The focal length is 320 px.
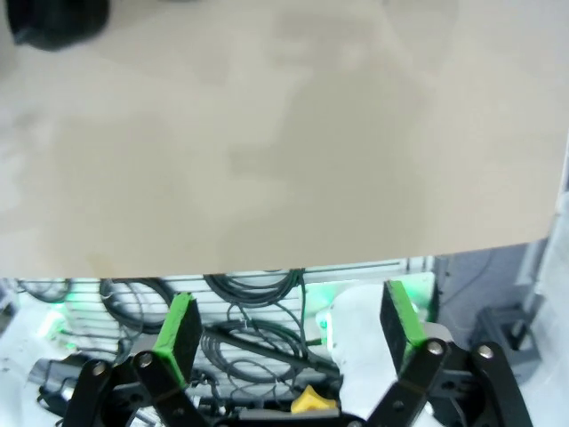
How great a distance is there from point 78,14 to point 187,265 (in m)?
0.301

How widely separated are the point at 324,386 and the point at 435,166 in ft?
2.011

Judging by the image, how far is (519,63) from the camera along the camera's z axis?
224 mm

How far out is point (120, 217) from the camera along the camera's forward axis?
1.129 ft

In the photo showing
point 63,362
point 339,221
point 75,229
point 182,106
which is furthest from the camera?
point 63,362

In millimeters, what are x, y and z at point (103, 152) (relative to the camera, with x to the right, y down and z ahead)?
(-195, -74, 304)

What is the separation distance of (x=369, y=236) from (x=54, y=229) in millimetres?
407

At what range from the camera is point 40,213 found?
35.2 centimetres

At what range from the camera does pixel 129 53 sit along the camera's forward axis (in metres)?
0.251

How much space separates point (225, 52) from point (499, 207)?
32.2cm

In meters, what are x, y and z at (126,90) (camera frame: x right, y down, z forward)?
(-0.154, -0.127, 0.270)

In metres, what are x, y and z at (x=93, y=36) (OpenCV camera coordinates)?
(-0.188, -0.182, 0.240)

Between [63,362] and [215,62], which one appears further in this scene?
[63,362]

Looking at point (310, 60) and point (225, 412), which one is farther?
point (225, 412)

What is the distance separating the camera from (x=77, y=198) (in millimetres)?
336

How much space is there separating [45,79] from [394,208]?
0.406 meters

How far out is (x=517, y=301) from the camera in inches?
59.29

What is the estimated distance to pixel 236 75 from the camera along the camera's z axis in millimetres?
260

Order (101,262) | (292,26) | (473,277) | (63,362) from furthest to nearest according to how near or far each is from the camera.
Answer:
(473,277)
(63,362)
(101,262)
(292,26)

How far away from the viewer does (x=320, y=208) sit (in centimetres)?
32.1

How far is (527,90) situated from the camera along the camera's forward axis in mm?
236

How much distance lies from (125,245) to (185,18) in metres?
0.269

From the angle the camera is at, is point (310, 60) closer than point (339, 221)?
Yes
